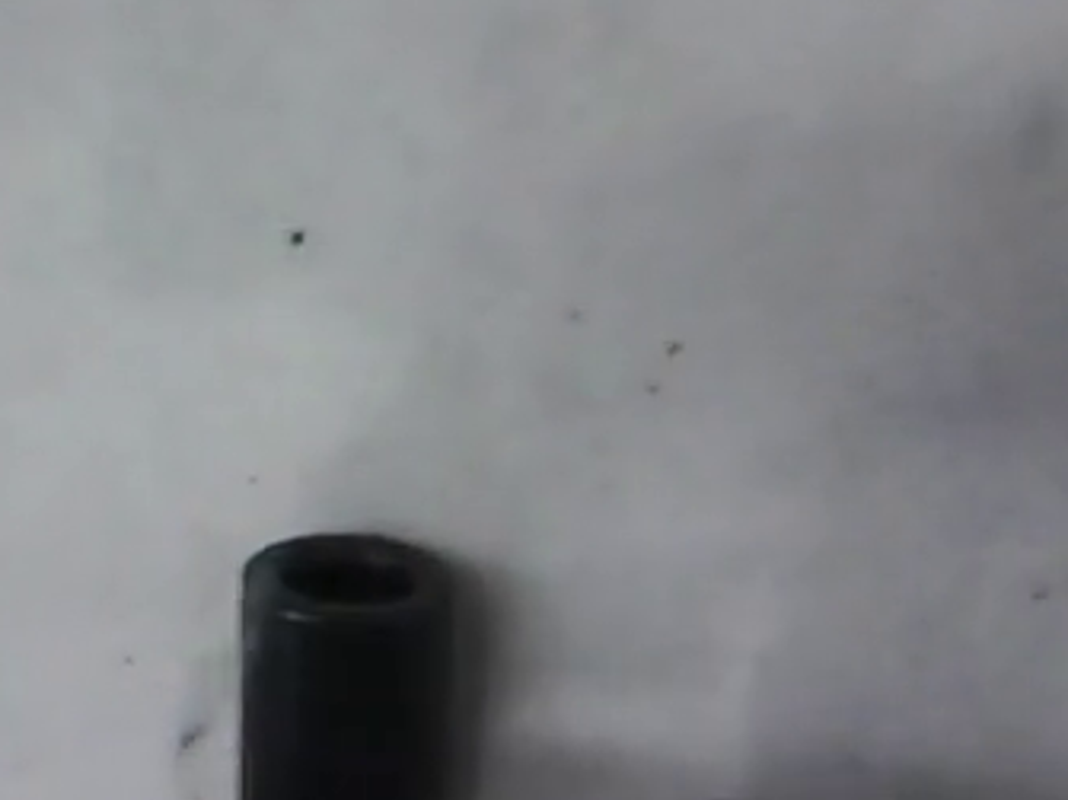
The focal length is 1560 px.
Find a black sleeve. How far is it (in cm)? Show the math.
Location: (342, 741)
Endpoints: (240, 753), (454, 757)
Size in the image = sqrt((454 - 240)**2 + (757 - 753)**2) = 214 px
Real size ~ 1.8 cm
Depth = focal length * real size / size in the image = 1560 * 1.8 / 214 = 13.1 cm
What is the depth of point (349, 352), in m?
0.136
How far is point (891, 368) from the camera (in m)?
0.121
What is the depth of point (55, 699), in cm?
15.7
